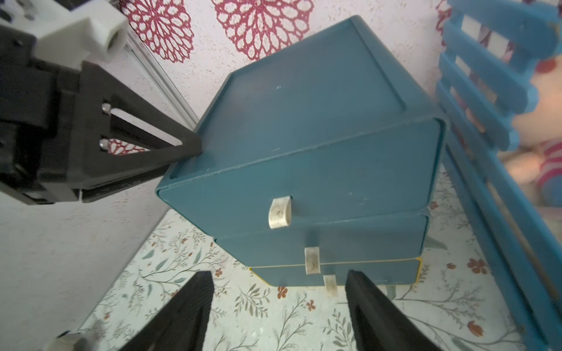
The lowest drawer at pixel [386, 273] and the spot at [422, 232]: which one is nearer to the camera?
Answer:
The spot at [422, 232] is in front.
